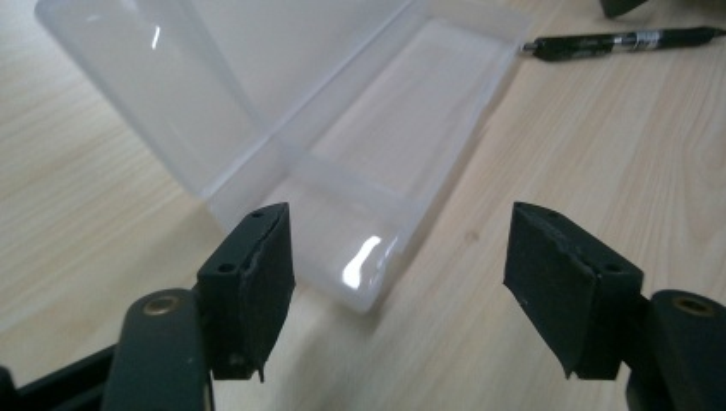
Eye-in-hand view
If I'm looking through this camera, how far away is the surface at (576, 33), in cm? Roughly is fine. The surface at (576, 33) is at a depth of 26 centimetres.
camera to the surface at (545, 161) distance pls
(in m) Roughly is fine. Relative to the camera, the surface at (545, 161) sits at a depth of 0.18 metres.
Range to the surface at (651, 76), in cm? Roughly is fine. The depth of the surface at (651, 76) is 23 centimetres.
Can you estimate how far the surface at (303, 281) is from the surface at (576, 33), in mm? A string stretched from the surface at (576, 33) to the surface at (303, 281) would measure 252 millimetres.
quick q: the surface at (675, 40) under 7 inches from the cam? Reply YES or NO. NO
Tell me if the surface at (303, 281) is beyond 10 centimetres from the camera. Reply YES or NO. YES
